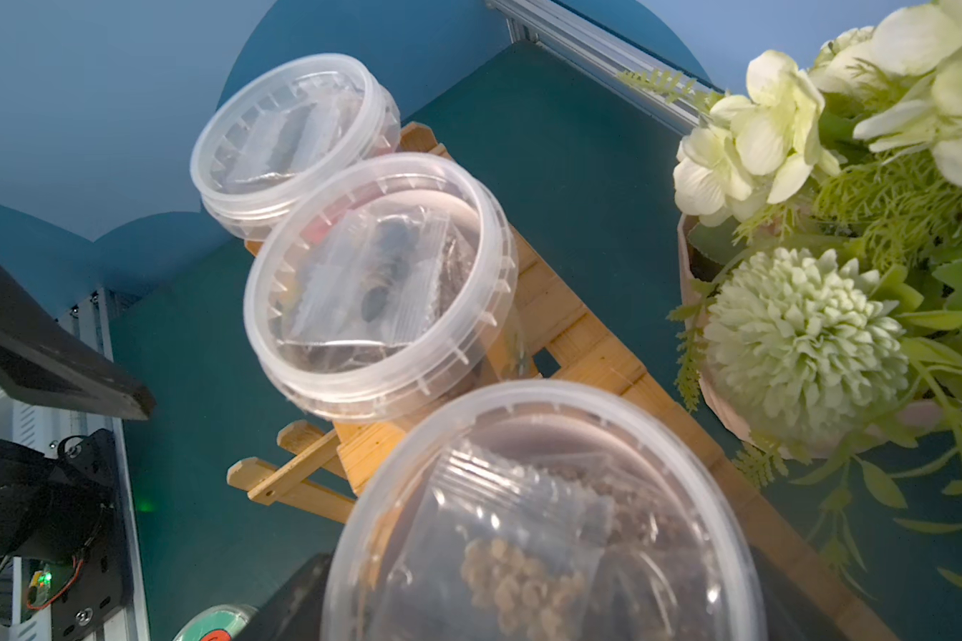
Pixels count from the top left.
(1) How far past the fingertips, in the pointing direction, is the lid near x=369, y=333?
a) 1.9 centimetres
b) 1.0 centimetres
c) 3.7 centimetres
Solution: c) 3.7 centimetres
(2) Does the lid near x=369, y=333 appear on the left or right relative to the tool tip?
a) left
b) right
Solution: a) left
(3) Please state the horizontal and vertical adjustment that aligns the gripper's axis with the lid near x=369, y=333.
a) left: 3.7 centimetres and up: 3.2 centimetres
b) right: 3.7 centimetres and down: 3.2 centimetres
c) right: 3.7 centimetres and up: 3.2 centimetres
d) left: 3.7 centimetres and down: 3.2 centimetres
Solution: a) left: 3.7 centimetres and up: 3.2 centimetres
